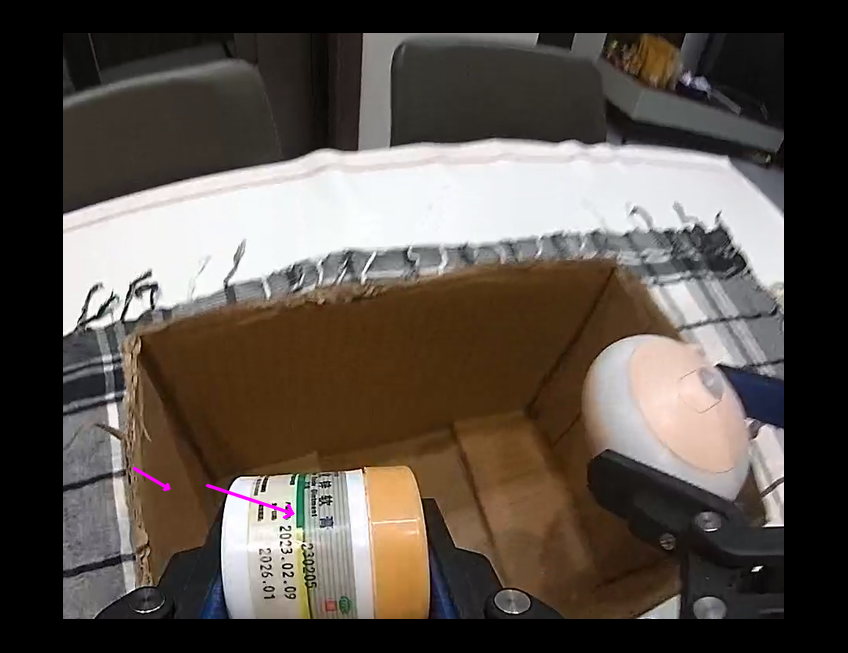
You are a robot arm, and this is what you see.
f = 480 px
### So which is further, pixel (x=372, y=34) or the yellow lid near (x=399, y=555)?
Pixel (x=372, y=34) is more distant.

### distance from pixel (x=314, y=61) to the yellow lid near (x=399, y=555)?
approx 1598 millimeters

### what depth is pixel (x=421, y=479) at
Roughly 290 millimeters from the viewpoint.

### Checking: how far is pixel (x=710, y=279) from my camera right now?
Roughly 505 millimeters.

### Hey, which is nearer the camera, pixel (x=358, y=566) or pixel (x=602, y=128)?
Pixel (x=358, y=566), by the look of it.

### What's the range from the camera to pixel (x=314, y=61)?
Around 1362 millimeters.

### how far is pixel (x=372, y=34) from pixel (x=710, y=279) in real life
Approximately 1101 millimeters.

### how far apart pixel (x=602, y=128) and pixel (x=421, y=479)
Around 667 millimeters, point to point.

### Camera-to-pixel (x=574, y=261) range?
Roughly 220 millimeters.

